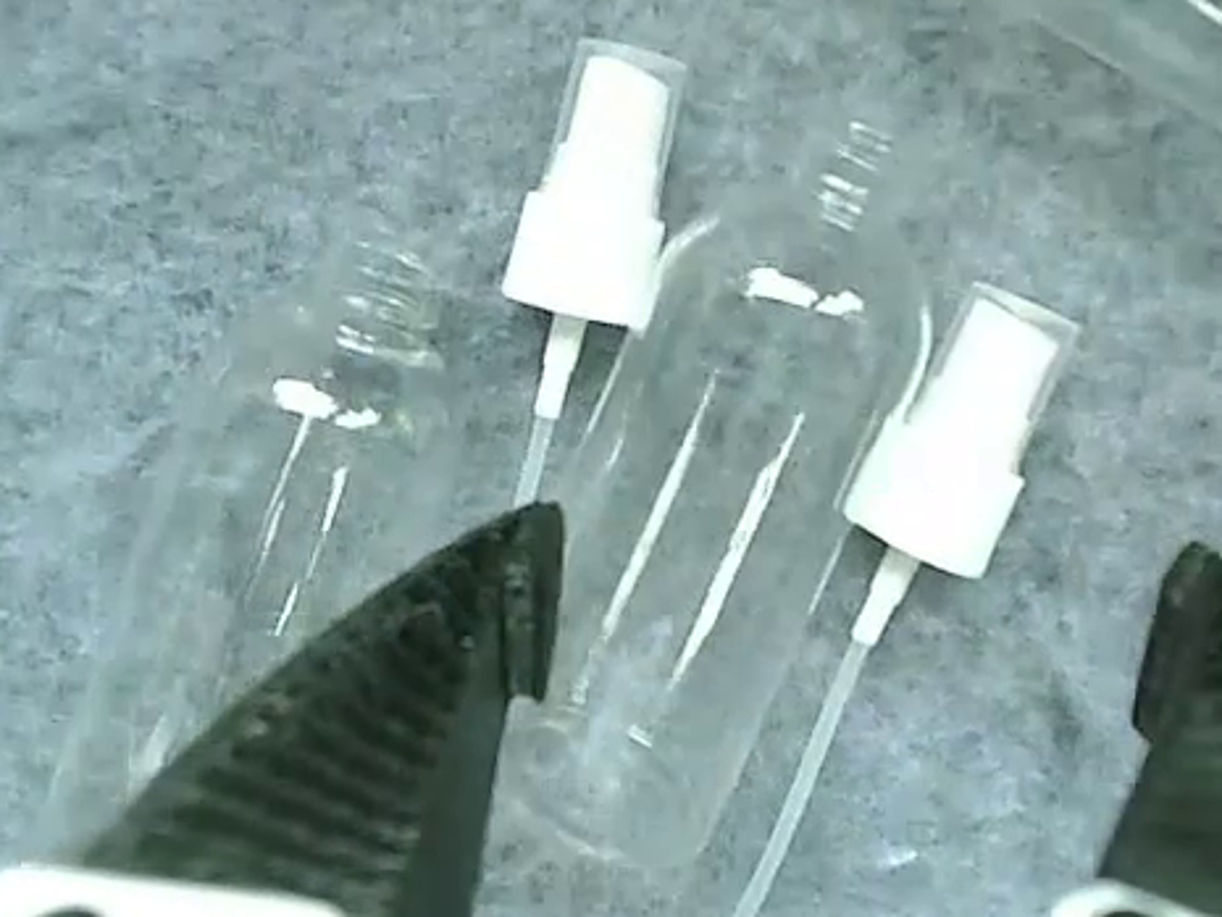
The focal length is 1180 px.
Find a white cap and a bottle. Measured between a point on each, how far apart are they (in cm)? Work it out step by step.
White cap: pixel (936, 484), depth ~ 17.2 cm
Bottle: pixel (710, 471), depth ~ 19.2 cm
Offset across the image ~ 3.2 cm
Depth offset = 19.2 - 17.2 = 2.0 cm
Straight-line distance = sqrt(offset across the image**2 + depth offset**2) = sqrt(3.2**2 + 2.0**2) = 3.8 cm
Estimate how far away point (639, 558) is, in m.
0.194
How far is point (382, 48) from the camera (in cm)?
19.6
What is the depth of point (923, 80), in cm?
18.7
